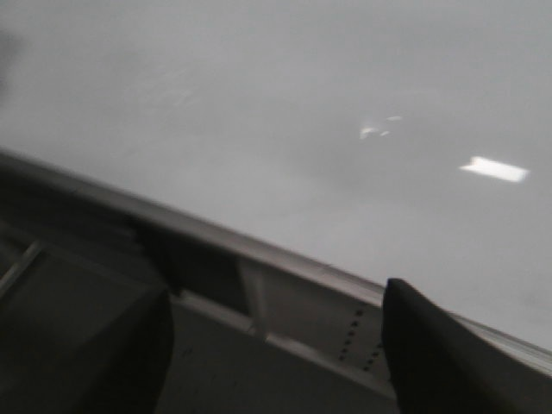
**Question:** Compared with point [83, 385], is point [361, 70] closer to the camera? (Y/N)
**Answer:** N

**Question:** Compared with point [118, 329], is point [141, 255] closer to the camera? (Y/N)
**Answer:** N

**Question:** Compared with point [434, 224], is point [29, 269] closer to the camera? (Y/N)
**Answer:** N

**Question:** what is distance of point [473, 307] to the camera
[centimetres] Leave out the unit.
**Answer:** 31.5

